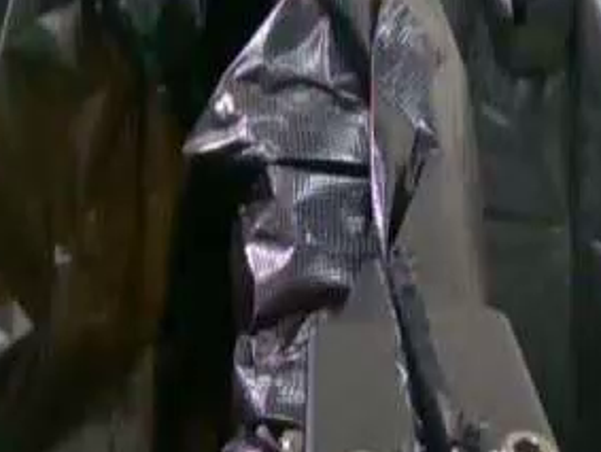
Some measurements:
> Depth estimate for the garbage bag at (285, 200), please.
~0.156 meters.
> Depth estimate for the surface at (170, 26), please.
~0.223 meters.
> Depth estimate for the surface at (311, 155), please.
~0.160 meters.
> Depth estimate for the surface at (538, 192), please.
~0.380 meters.
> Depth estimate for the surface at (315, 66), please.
~0.170 meters.
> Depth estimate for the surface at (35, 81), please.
~0.263 meters.
